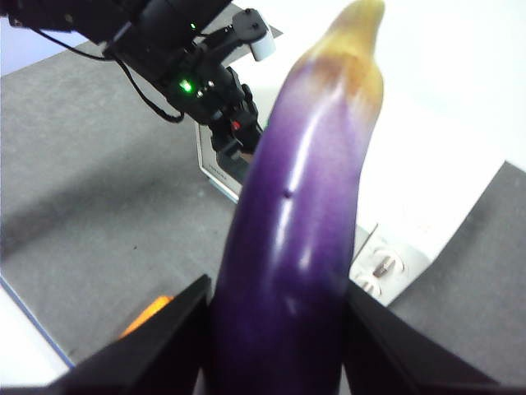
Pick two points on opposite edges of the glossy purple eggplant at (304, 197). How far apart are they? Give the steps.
Real size ≈ 3.4 cm
Edge pixels: (243, 188), (357, 206)
Size in the image = √((357 − 243)² + (206 − 188)²) = 115 px
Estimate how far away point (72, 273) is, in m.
0.523
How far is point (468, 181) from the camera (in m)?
0.433
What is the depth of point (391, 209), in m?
0.397
